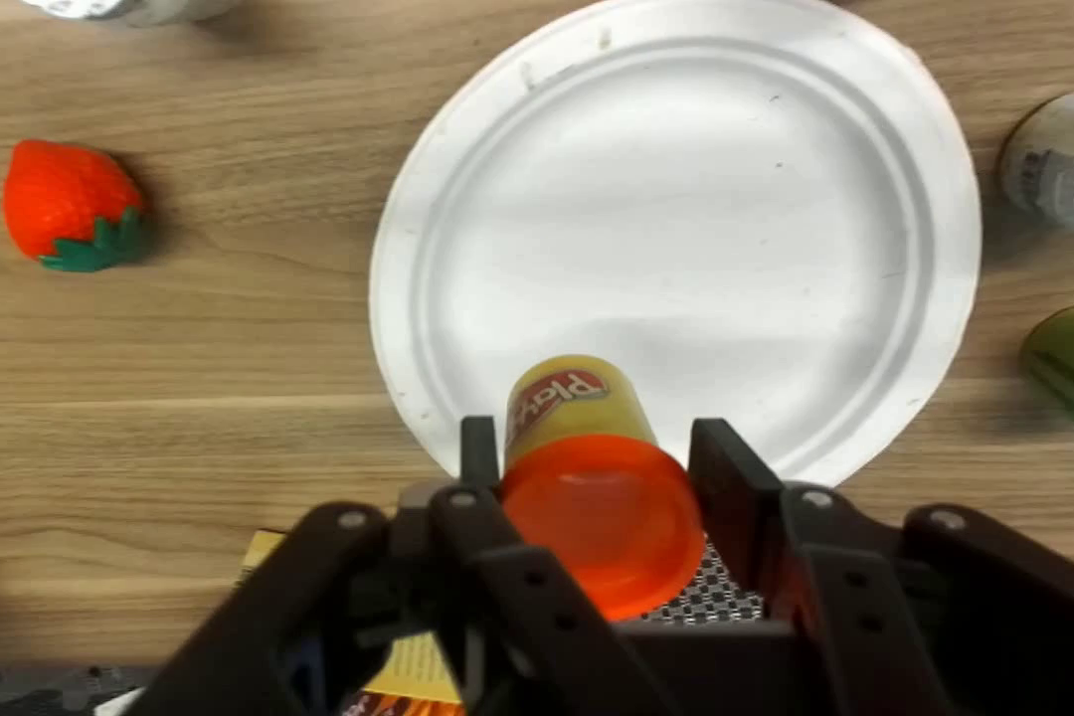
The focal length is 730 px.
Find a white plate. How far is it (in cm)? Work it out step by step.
Position in the image: (683, 205)
Endpoints: (380, 229), (980, 247)
Apparent size = √((980 - 380)² + (247 - 229)²) = 600 px
True size ≈ 20.8 cm
Distance from the camera = focal length × true size / apparent size = 730 × 20.8 / 600 = 25.3 cm
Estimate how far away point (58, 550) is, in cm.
36.8
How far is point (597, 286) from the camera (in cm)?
28.6
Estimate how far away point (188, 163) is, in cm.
27.1
